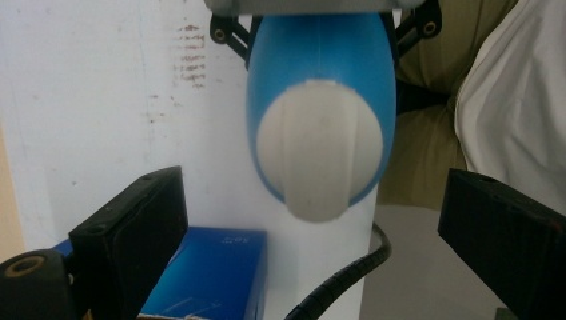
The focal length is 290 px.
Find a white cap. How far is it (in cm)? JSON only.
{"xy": [319, 132], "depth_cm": 7.3}
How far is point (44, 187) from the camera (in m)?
0.405
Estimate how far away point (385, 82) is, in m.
0.103
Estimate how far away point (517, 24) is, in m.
0.368
